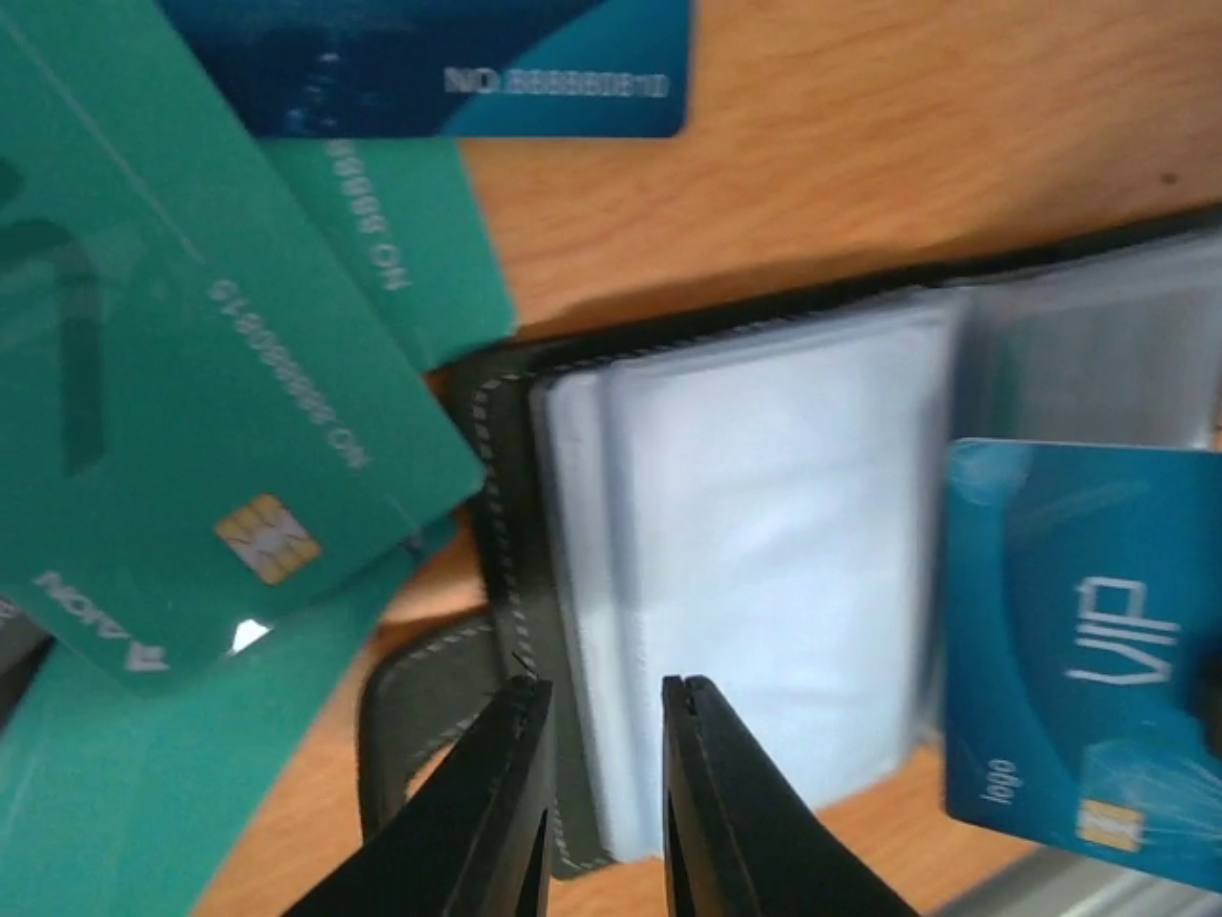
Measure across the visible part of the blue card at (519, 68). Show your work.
Actual size ≈ 5.4 cm
Endpoints: (209, 68), (688, 68)
Apparent size = 688 - 209 = 479 px
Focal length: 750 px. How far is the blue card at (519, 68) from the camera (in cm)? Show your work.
Distance from the camera = focal length * actual size / apparent size = 750 * 5.4 / 479 = 8.5 cm
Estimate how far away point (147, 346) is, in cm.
8.2
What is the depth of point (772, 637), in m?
0.123
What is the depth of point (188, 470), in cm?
8.8
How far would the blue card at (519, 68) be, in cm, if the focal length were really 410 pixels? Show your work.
Distance from the camera = focal length * actual size / apparent size = 410 * 5.4 / 479 = 4.6 cm
